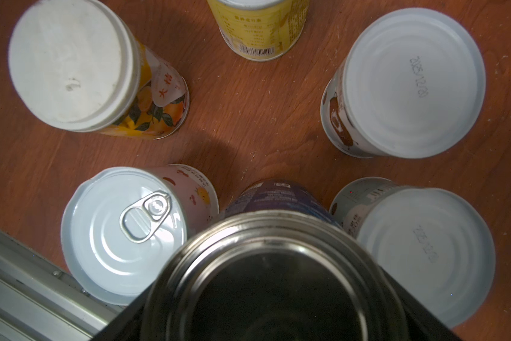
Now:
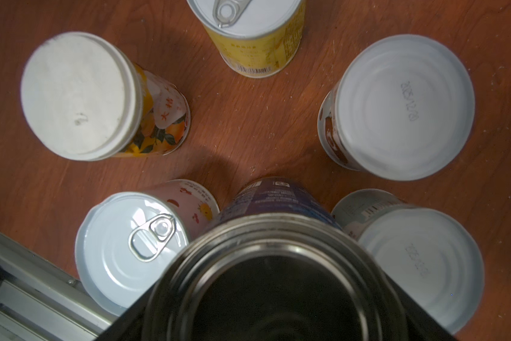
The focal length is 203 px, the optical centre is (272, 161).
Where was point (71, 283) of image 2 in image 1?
[56, 274]
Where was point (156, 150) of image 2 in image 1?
[153, 130]
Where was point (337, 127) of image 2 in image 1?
[344, 102]
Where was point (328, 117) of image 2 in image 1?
[333, 97]
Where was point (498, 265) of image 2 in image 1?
[502, 257]
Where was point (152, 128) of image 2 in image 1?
[149, 104]
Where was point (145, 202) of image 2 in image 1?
[139, 178]
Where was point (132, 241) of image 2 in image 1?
[124, 220]
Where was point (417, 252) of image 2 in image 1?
[426, 234]
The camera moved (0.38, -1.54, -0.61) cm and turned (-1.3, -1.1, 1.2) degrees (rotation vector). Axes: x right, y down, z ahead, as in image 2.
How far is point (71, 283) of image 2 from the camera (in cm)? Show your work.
Match in image 1: (56, 274)
Lens distortion: small, but non-square pixels can throw off triangulation
Depth ≈ 19.9 cm
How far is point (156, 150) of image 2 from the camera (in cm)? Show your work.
Match in image 1: (153, 130)
Lens distortion: small
Without the rotation = (153, 130) rotated by (1.3, 1.1, -1.2) degrees = (157, 128)
Disparity in y = 128 − 150 = -22 px
Pixels from centre = 128 − 161 = -33 px
Depth = (focal length × move down − pixels from centre × move ahead) / disparity = (203 × (-1.54) − (-33) × (-0.61)) / (-22) = (-312.62 − 20.13) / (-22) = -332.75 / (-22) = 15.1 cm
